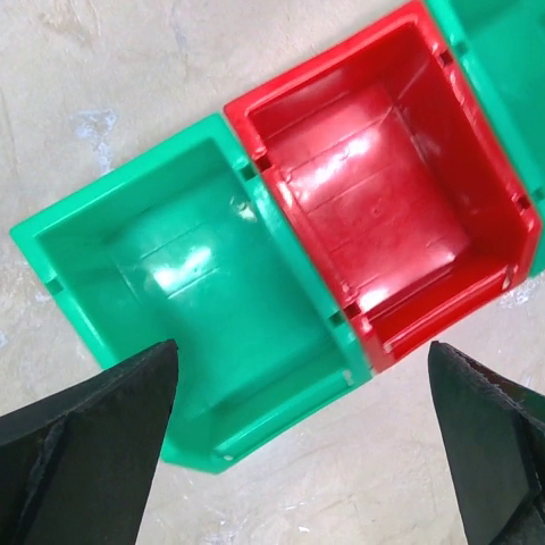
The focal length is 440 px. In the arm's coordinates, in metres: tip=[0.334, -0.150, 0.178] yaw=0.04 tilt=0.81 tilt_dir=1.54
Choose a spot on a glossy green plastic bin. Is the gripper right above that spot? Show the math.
Glossy green plastic bin: at (176, 249)
Going straight down, the gripper lands at: (293, 303)
Gap right in the image ~ -0.078 m
Gap up in the image ~ 0.036 m
Image right, in the arm's axes = (cos(yaw), sin(yaw)) = (cos(0.04), sin(0.04)) = (0.999, 0.040)
Image up, in the arm's axes = (-sin(yaw), cos(yaw)) = (-0.040, 0.999)
Move = gap right * image right + gap up * image up = -0.078 * (0.999, 0.040) + 0.036 * (-0.040, 0.999) = (-0.079, 0.033) m
Target = tip + move = (0.334, -0.150) + (-0.079, 0.033) = (0.255, -0.117) m
Distance to move = sqrt((-0.079)**2 + 0.033**2) = 0.086 m
Lined up (within 0.02 m)? 0.086 >= 0.02, so no
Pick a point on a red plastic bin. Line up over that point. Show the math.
Red plastic bin: at (376, 150)
Going straight down, the gripper lands at: (293, 303)
Gap right in the image ~ 0.057 m
Gap up in the image ~ 0.106 m
Image right, in the arm's axes = (cos(yaw), sin(yaw)) = (cos(0.04), sin(0.04)) = (0.999, 0.040)
Image up, in the arm's axes = (-sin(yaw), cos(yaw)) = (-0.040, 0.999)
Move = gap right * image right + gap up * image up = 0.057 * (0.999, 0.040) + 0.106 * (-0.040, 0.999) = (0.053, 0.108) m
Target = tip + move = (0.334, -0.150) + (0.053, 0.108) = (0.387, -0.042) m
Distance to move = sqrt(0.053**2 + 0.108**2) = 0.120 m
Lined up before moving (within 0.02 m)? 0.120 >= 0.02, so no
